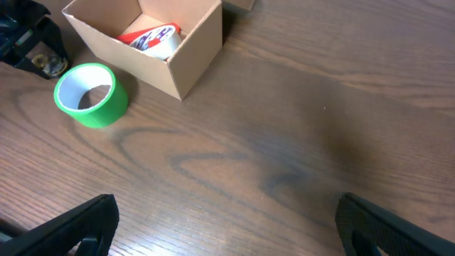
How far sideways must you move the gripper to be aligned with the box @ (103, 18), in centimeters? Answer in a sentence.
Seen from the wrist camera, the box @ (103, 18) is offset from the fingertips by 20.8 cm left.

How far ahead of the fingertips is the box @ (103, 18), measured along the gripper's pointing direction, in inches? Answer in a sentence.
Measured along the approach axis, the fingertips are short of the box @ (103, 18) by 13.9 in.

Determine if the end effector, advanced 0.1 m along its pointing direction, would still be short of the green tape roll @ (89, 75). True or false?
true

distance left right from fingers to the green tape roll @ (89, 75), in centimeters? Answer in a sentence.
Taken left-right from the claw, the green tape roll @ (89, 75) is located 21.9 cm left.

